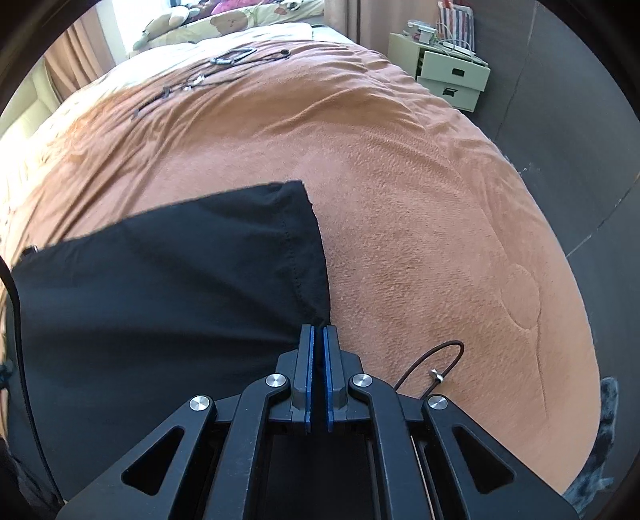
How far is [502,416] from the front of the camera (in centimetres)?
12.0

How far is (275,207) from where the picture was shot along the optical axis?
176 mm

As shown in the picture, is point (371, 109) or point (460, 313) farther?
point (371, 109)

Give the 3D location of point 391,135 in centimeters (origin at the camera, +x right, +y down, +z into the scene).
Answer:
(7.8, -14.3, 23.6)

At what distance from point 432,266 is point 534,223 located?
15.2 cm

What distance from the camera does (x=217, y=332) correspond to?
0.138 metres

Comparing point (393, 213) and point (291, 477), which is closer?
point (291, 477)

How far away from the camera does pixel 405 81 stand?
344mm

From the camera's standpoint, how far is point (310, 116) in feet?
0.863

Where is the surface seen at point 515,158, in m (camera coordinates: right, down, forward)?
(1.120, -0.635, 1.012)

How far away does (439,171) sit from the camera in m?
0.215

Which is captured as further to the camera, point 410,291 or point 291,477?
point 410,291

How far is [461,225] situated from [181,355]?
9.01 inches

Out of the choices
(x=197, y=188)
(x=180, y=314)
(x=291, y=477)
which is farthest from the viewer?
(x=197, y=188)

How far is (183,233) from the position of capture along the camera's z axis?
169mm

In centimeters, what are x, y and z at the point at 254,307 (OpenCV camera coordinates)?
(-3.7, 2.1, 14.5)

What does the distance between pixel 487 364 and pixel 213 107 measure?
42.7cm

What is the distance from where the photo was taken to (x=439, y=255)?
175mm

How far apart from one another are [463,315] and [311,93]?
1.080 feet

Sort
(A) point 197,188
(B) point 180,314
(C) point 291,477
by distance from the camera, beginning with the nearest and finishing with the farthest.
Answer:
(C) point 291,477 < (B) point 180,314 < (A) point 197,188

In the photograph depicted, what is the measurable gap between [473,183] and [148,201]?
345 millimetres

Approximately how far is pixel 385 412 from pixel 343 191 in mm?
174

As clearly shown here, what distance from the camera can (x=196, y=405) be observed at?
0.062m
